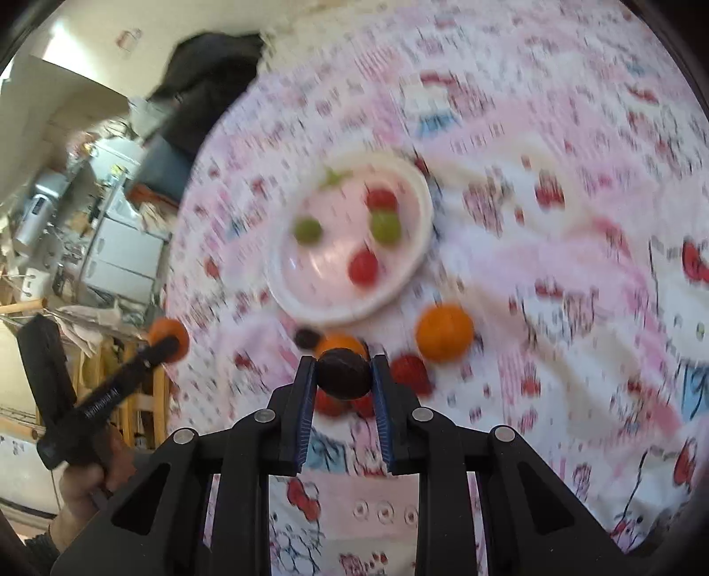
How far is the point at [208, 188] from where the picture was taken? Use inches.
18.7 in.
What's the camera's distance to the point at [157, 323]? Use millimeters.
213 mm.
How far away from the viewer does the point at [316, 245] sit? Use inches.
12.4 in.
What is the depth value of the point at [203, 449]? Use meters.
0.064 m.
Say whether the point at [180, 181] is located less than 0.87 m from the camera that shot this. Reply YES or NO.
YES.
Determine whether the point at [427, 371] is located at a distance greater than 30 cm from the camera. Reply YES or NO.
NO.
